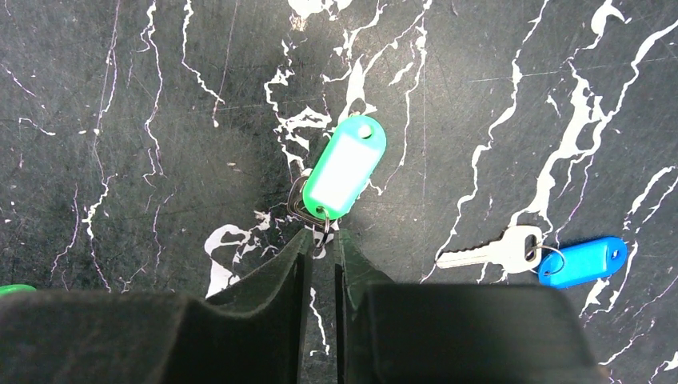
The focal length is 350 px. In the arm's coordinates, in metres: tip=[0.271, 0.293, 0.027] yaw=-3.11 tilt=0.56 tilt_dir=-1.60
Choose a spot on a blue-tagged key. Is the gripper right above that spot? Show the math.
Blue-tagged key: pixel (596, 258)
Where the gripper would land: (321, 226)
Error right in the picture ≈ 0.139 m
Error up in the picture ≈ -0.021 m
Picture right, in the arm's axes = (cos(yaw), sin(yaw)) = (cos(-3.11), sin(-3.11)) = (-1.000, -0.032)
Picture up, in the arm's axes = (-sin(yaw), cos(yaw)) = (0.032, -1.000)
Move = error right × picture right + error up × picture up = 0.139 × (-1.000, -0.032) + (-0.021) × (0.032, -1.000) = (-0.140, 0.017) m
Target = tip + move = (0.271, 0.293) + (-0.140, 0.017) = (0.131, 0.310) m
Distance to move = √((-0.140)² + 0.017²) = 0.141 m
Lined up (within 0.02 m)? 0.141 ≥ 0.02, so no
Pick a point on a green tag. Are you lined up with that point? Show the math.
Green tag: pixel (356, 147)
Where the gripper would land: (321, 226)
Error right in the picture ≈ 0.015 m
Error up in the picture ≈ 0.037 m
Picture right, in the arm's axes = (cos(yaw), sin(yaw)) = (cos(-3.11), sin(-3.11)) = (-1.000, -0.032)
Picture up, in the arm's axes = (-sin(yaw), cos(yaw)) = (0.032, -1.000)
Move = error right × picture right + error up × picture up = 0.015 × (-1.000, -0.032) + 0.037 × (0.032, -1.000) = (-0.014, -0.037) m
Target = tip + move = (0.271, 0.293) + (-0.014, -0.037) = (0.257, 0.256) m
Distance to move = √((-0.014)² + (-0.037)²) = 0.040 m
Lined up (within 0.02 m)? 0.040 ≥ 0.02, so no
